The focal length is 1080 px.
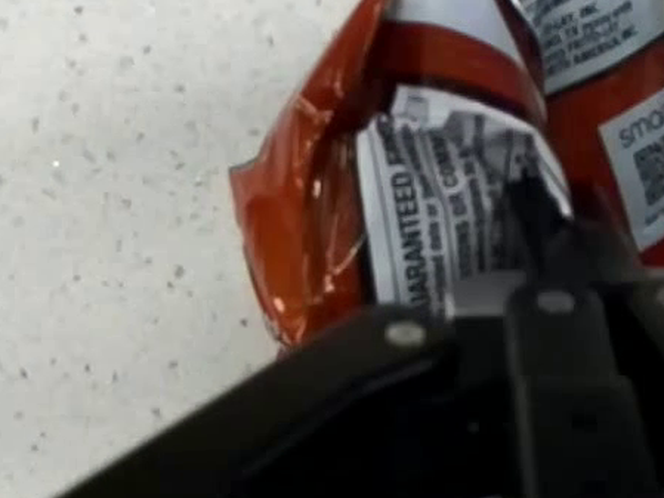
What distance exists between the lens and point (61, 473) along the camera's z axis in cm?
30.5

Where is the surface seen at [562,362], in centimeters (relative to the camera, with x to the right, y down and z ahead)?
(2.4, 1.1, 11.1)

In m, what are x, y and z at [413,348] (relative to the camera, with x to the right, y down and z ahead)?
(0.009, 0.011, 0.120)

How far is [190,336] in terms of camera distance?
288 millimetres

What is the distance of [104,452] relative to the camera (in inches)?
11.91

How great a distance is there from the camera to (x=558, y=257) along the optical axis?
138 mm

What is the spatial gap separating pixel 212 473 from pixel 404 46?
0.081 metres

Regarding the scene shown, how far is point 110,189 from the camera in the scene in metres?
0.274

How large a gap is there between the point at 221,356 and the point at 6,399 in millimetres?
59

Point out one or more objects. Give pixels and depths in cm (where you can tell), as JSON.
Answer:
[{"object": "red bag", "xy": [468, 56], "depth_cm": 16.0}, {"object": "QR code", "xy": [660, 170]}]

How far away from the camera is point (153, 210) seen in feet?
0.904

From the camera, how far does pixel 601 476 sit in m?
0.090

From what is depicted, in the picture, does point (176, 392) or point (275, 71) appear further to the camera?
point (176, 392)

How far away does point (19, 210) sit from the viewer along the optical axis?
0.277 m

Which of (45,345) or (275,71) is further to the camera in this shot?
(45,345)

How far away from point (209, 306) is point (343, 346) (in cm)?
16.8

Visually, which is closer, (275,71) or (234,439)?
(234,439)

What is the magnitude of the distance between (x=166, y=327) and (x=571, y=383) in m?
0.194
